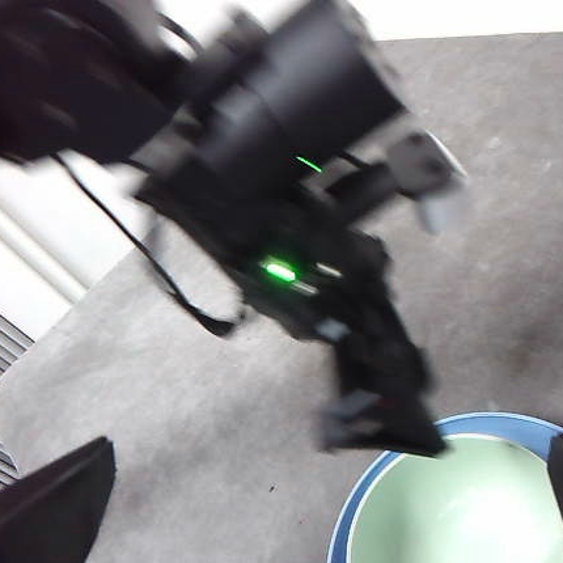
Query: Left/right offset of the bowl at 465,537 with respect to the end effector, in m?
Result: To be in line with the bowl at 465,537, the fingertips should slide 0.087 m right.
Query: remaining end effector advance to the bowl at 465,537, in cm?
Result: The approach depth from the fingertips to the bowl at 465,537 is about 20.1 cm.
